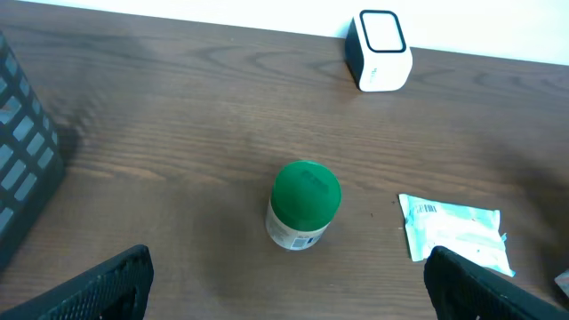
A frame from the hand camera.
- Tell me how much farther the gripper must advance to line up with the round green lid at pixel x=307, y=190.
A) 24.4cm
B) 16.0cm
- B
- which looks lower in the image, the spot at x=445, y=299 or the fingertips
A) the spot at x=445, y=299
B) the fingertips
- A
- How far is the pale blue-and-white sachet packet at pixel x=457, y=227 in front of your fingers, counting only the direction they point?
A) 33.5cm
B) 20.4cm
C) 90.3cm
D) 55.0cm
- B
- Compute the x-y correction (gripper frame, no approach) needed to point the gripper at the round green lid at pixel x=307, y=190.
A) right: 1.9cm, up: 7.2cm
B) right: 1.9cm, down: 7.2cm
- B
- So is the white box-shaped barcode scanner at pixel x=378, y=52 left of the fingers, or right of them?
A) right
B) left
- A
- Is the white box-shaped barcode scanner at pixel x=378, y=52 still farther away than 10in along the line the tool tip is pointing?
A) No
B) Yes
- B
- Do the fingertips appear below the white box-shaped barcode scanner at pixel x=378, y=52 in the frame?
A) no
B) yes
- B
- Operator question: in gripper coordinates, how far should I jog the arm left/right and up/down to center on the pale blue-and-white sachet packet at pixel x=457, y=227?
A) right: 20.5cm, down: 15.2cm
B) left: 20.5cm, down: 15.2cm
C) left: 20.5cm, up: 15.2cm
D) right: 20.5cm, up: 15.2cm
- A
